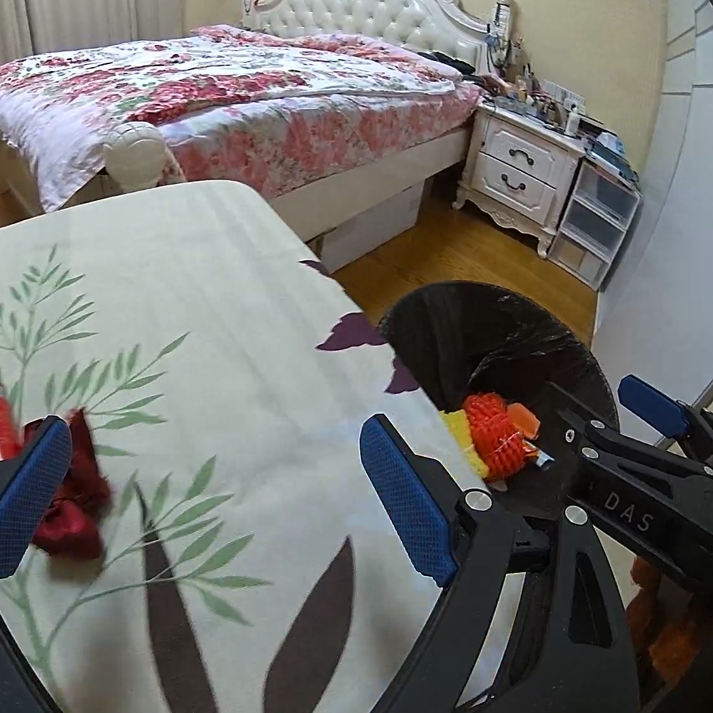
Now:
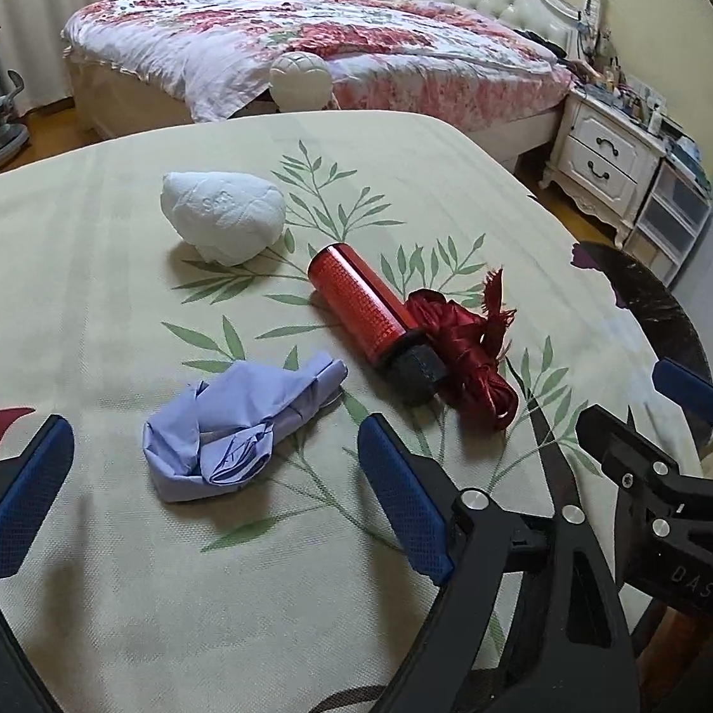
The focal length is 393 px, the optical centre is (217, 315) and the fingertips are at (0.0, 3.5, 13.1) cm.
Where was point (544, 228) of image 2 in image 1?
[300, 306]
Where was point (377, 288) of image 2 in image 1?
out of view
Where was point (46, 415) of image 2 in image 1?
out of view
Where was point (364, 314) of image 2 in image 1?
out of view
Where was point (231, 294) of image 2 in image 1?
out of view
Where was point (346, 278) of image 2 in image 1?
out of view
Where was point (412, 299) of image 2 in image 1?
[31, 426]
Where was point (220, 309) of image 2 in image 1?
out of view
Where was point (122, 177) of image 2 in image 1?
out of view
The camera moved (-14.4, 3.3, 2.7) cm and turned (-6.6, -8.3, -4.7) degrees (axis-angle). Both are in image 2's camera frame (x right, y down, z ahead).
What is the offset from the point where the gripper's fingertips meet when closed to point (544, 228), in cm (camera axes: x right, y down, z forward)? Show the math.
Match in image 1: (300, 306)
Lens distortion: too large to triangulate
Depth by eye ≈ 19.8 cm
Right of the camera ≈ 22.9 cm
Down from the camera ≈ -6.2 cm
From the fingertips = (right, down, depth) − fingertips = (22.9, -6.2, 19.8) − (0.0, 3.5, 13.1) = (22.9, -9.7, 6.7) cm
Would closing now pinch that exact spot? no
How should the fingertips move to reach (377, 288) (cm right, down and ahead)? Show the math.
Match in image 1: out of view, so can't triangulate
Depth by eye ≈ 14.1 cm
Right of the camera ≈ 6.1 cm
Down from the camera ≈ -1.1 cm
From the fingertips = (right, down, depth) − fingertips = (6.1, -1.1, 14.1) − (0.0, 3.5, 13.1) = (6.1, -4.6, 1.0) cm
Would closing now pinch that exact spot? no
